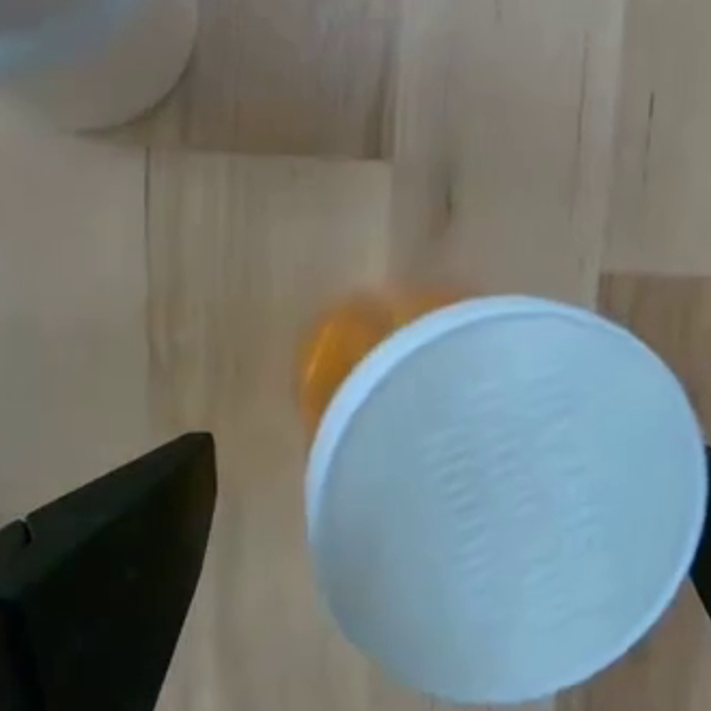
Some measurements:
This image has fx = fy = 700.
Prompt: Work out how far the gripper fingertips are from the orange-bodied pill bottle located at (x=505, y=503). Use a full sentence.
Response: Measured at the fingertips, my distance to the orange-bodied pill bottle located at (x=505, y=503) is 3.6 centimeters.

